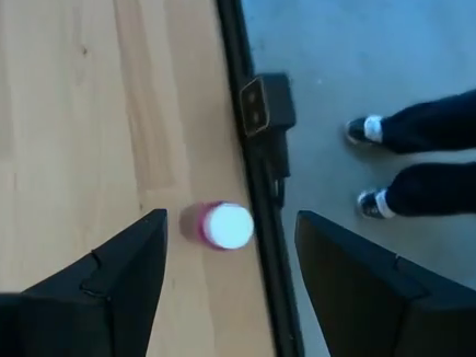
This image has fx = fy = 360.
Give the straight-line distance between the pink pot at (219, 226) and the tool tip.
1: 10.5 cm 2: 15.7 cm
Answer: 1
